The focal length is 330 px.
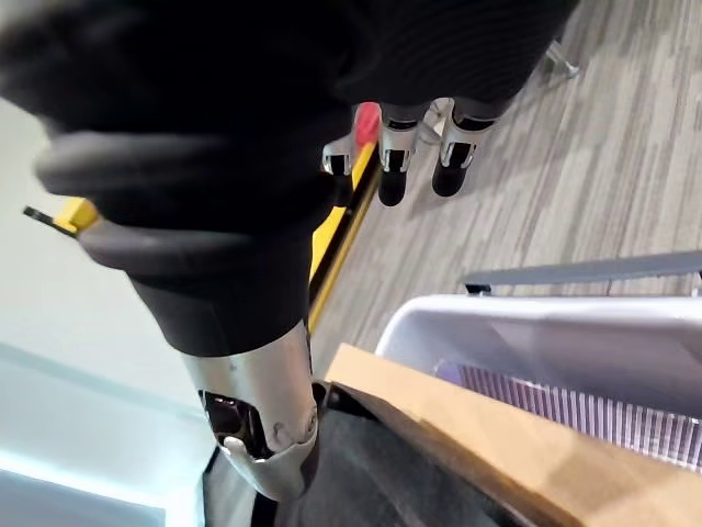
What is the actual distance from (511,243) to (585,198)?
0.677 ft

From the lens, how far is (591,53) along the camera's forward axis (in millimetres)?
1067

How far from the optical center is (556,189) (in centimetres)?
92.6

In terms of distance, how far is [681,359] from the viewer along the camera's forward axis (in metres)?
0.201

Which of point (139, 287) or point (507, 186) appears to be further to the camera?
point (507, 186)

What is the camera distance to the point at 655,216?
2.210ft

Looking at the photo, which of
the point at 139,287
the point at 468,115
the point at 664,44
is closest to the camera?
the point at 139,287

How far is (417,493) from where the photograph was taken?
16.5 cm

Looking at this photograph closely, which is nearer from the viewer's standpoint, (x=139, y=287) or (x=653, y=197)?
(x=139, y=287)

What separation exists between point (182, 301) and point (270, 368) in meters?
0.024

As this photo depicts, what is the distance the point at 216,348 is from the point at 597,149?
1.114 metres

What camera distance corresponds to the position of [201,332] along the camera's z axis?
2.59 inches

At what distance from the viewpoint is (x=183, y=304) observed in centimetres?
6.2

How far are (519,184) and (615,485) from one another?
1.098 metres

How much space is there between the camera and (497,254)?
3.283ft

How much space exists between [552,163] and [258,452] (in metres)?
1.172

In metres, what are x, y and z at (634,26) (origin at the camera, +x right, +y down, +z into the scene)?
(0.858, -0.732, 0.949)

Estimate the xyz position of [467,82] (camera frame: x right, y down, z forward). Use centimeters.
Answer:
(2.7, -4.2, 7.2)

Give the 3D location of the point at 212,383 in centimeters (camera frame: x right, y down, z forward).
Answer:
(-2.9, 2.4, 7.3)

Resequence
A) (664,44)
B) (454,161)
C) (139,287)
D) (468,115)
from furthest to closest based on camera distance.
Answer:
1. (664,44)
2. (454,161)
3. (468,115)
4. (139,287)

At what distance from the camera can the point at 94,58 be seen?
0.129ft

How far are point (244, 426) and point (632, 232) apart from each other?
0.896 meters
